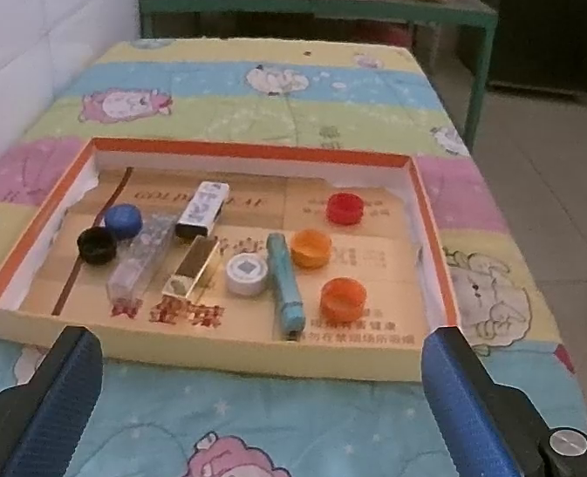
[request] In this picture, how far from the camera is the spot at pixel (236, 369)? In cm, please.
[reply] 30.9 cm
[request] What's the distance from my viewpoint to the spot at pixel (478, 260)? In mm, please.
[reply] 412 mm
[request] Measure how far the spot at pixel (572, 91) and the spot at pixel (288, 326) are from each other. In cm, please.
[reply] 231.5 cm
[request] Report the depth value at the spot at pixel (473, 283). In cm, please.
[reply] 38.8 cm
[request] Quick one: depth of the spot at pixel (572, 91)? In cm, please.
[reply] 213.5 cm
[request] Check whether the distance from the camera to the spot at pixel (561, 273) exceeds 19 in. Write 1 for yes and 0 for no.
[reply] 1
